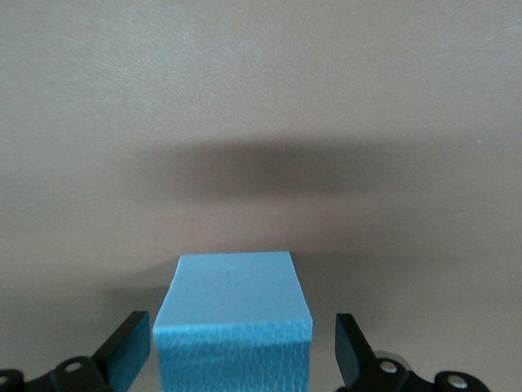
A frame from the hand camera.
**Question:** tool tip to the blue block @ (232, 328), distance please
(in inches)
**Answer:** Approximately 1.9 inches.

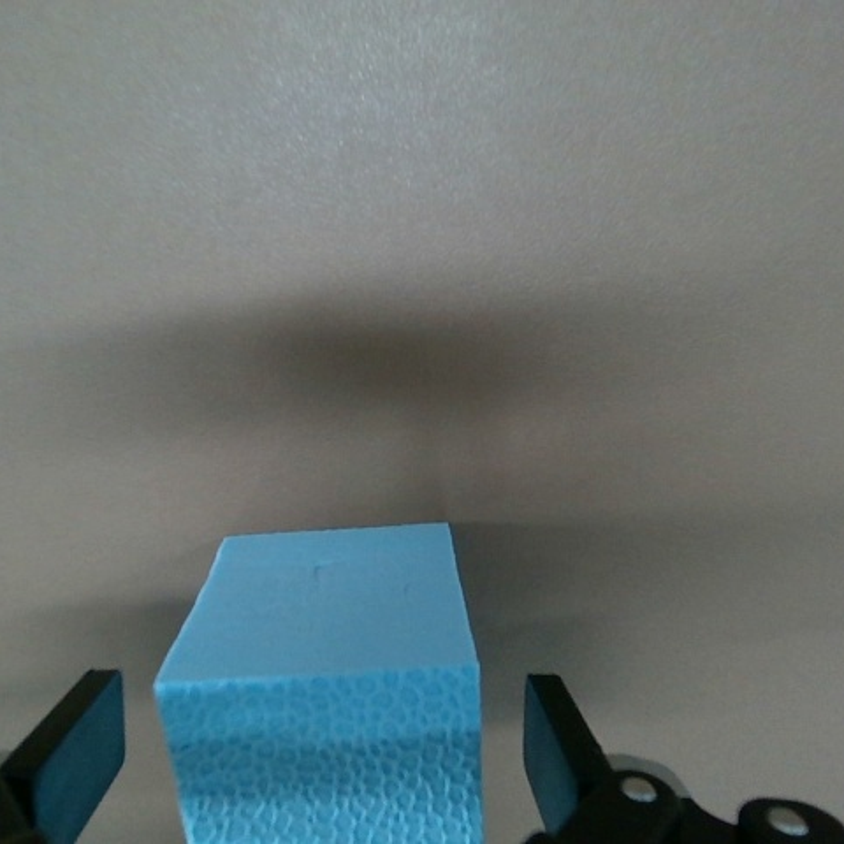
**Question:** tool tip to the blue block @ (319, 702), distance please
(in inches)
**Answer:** Approximately 1.8 inches.

